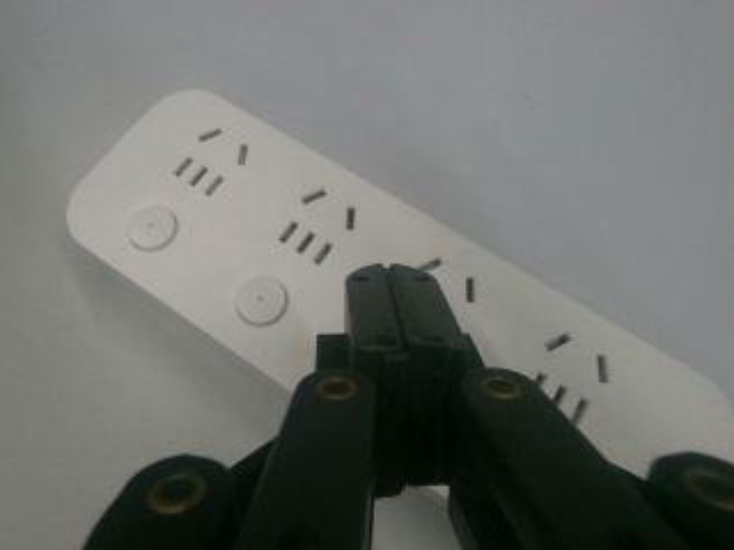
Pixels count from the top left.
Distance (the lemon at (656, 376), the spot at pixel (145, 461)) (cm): Not in the image.
line length the spot at pixel (450, 294) to the spot at pixel (620, 360) (cm): 5.0
camera depth of the spot at pixel (498, 303) (cm): 14.8
strip (x, y): (214, 216)
